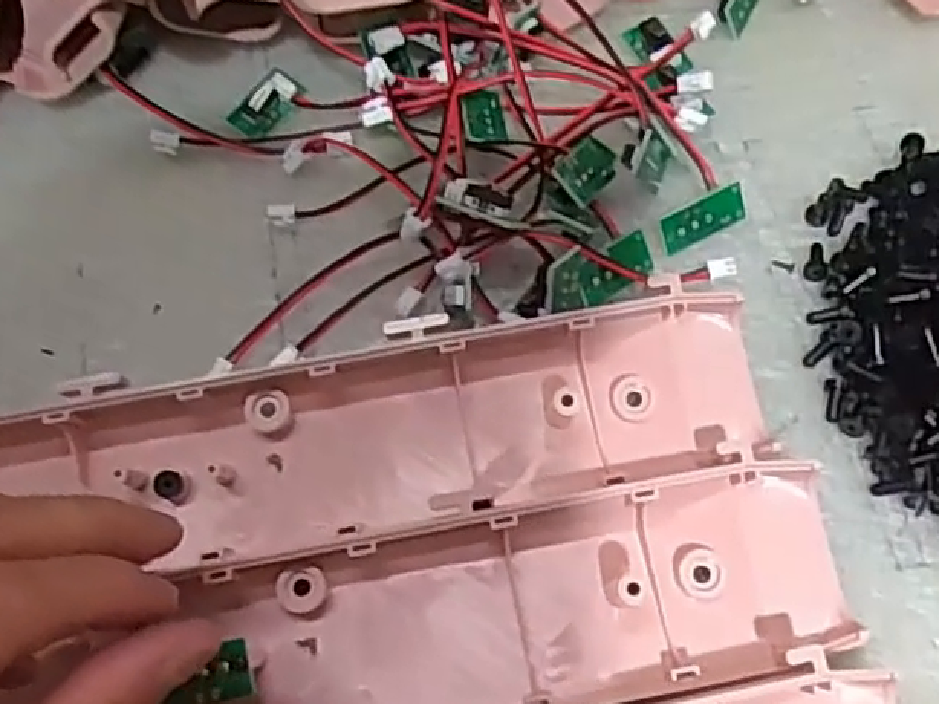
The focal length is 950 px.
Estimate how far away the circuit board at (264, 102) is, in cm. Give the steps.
Edge pixels: (291, 77), (239, 132)
True size ≈ 2.7 cm
Size in the image = √((291 - 239)² + (132 - 77)²) = 76 px
Distance = focal length · true size / size in the image = 950 · 2.7 / 76 = 33.8 cm
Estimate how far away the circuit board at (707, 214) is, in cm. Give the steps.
Edge pixels: (662, 238), (743, 197)
True size ≈ 2.9 cm
Size in the image = √((743 - 662)² + (238 - 197)²) = 91 px
Distance = focal length · true size / size in the image = 950 · 2.9 / 91 = 30.3 cm
